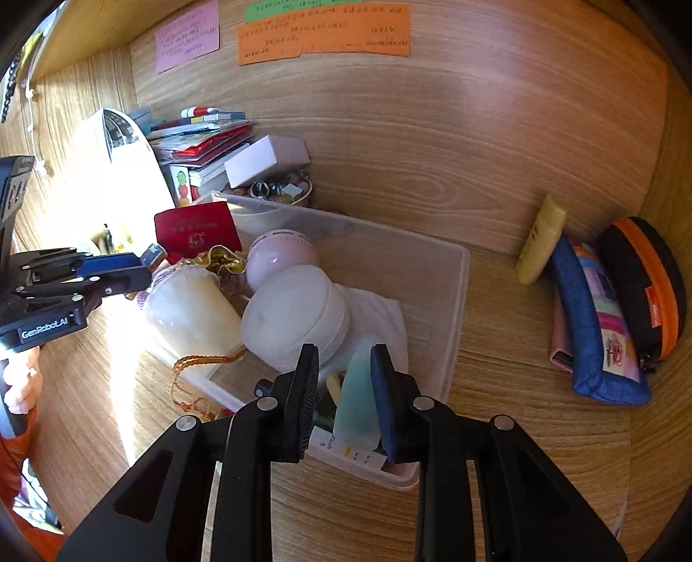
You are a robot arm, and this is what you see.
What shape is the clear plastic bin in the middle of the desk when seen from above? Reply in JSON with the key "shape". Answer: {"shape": "rectangular"}
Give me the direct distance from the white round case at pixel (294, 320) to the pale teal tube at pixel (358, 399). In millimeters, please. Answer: 56 mm.
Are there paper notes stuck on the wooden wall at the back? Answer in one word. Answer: Yes
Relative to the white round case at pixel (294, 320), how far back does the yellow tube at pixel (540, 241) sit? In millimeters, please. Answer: 72 mm.
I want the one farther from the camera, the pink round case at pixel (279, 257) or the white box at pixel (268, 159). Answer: The white box.
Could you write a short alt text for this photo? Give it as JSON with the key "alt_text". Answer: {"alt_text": "Black gripper jaws reach toward a clear plastic bin of jars and other small items on a wooden desk, with pouches to the right and a stack of papers behind."}
